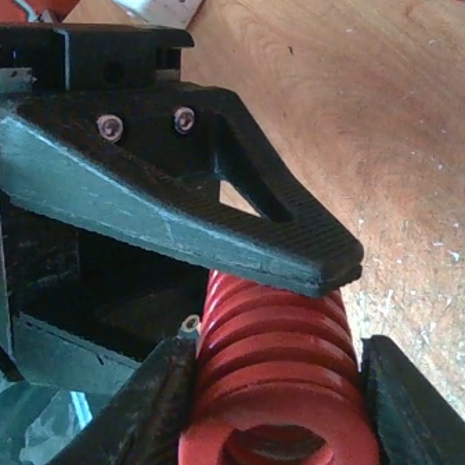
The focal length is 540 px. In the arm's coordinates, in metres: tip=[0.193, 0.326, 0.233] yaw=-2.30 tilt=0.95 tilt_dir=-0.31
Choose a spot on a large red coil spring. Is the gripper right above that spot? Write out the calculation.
Large red coil spring: at (278, 436)
Spot straight below the gripper: (281, 362)
Gap right in the picture ~ 0.001 m
Gap up in the picture ~ -0.012 m
Picture right, in the arm's axes = (cos(yaw), sin(yaw)) = (cos(-2.30), sin(-2.30)) = (-0.666, -0.746)
Picture up, in the arm's axes = (-sin(yaw), cos(yaw)) = (0.746, -0.666)
Move = gap right * picture right + gap up * picture up = 0.001 * (-0.666, -0.746) + (-0.012) * (0.746, -0.666) = (-0.010, 0.007) m
Goal = tip + move = (0.193, 0.326) + (-0.010, 0.007) = (0.183, 0.333) m
Length of the move = sqrt((-0.010)**2 + 0.007**2) = 0.012 m
Lined up (within 0.02 m)? 0.012 < 0.02, so yes
